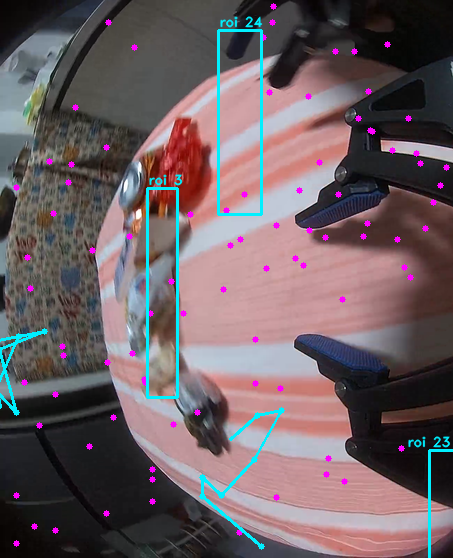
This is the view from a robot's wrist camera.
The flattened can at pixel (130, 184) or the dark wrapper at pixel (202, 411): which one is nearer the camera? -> The dark wrapper.
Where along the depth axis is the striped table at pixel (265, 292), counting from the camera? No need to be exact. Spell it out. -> Sixteen centimetres.
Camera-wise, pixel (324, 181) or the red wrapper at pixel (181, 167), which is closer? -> Pixel (324, 181).
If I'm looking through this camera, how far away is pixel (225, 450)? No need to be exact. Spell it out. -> Eighteen centimetres.
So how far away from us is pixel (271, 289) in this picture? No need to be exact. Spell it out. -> Sixteen centimetres.
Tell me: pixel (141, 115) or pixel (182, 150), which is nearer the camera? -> Pixel (182, 150).
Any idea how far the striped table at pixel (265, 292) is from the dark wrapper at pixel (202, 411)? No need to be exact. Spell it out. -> Twelve centimetres.
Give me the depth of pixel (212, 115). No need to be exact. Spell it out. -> Twenty centimetres.
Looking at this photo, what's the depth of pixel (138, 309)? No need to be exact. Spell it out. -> Nineteen centimetres.
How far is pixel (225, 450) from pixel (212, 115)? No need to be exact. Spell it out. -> Thirty-nine centimetres.
